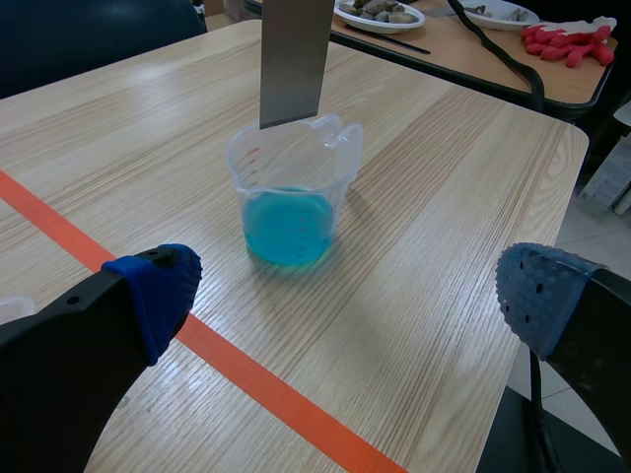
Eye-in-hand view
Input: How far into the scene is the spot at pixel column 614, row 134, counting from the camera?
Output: About 141.7 cm
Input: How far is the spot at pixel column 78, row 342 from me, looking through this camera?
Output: About 7.1 cm
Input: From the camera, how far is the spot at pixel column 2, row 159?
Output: About 37.6 cm
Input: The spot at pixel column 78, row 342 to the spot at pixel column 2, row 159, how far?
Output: About 41.7 cm
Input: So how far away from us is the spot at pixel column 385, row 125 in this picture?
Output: About 47.7 cm
